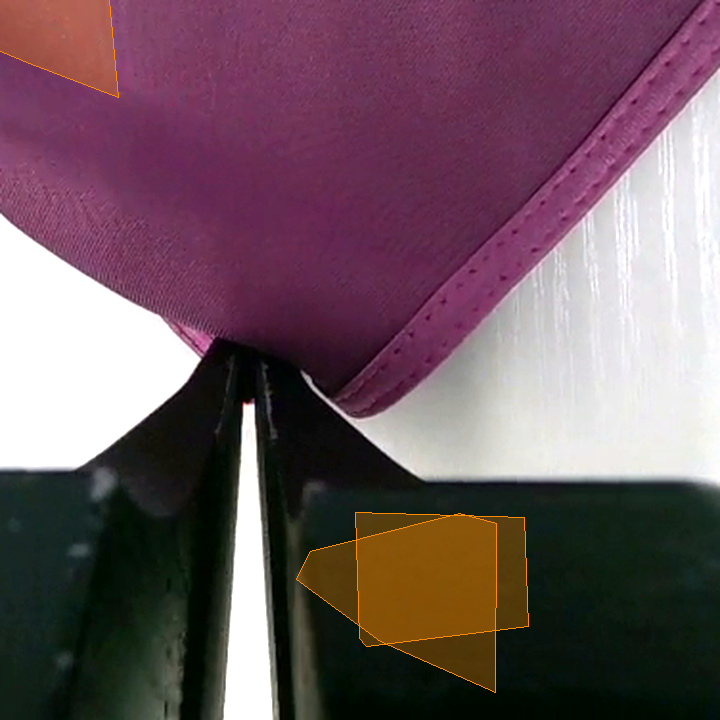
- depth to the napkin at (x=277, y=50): 13.2 cm
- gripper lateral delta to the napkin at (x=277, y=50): 0.6 cm right
